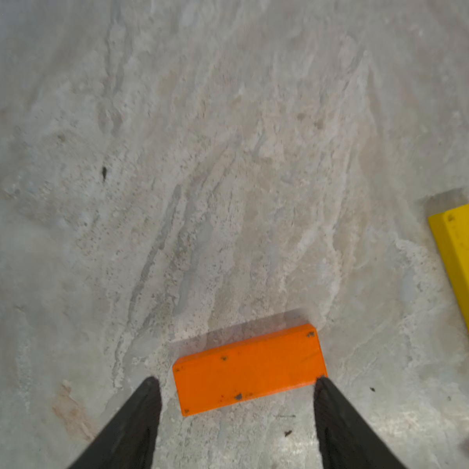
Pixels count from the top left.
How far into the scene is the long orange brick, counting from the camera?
Approx. 15.6 cm.
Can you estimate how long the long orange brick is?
Approx. 8.8 cm.
